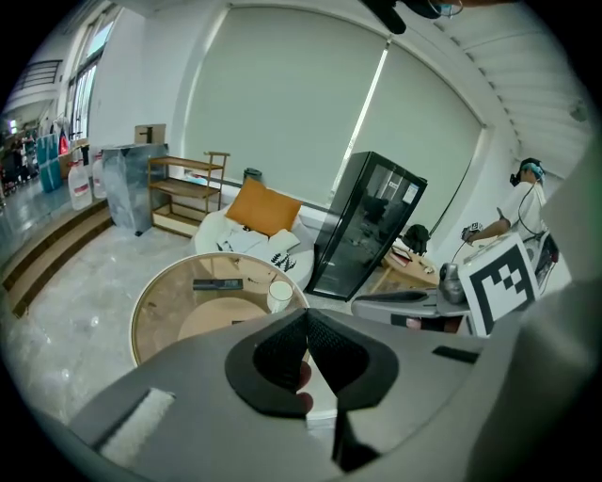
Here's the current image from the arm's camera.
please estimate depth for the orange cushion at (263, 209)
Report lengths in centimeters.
108.6 cm from the camera.
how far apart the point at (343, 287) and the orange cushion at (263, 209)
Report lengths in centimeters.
It comes to 86.5 cm.
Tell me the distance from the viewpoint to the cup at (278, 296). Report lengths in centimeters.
39.5 cm from the camera.
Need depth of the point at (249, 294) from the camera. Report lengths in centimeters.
Estimated at 64.3 cm.
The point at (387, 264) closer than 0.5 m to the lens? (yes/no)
No.
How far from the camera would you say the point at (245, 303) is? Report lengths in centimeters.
64.4 cm from the camera.
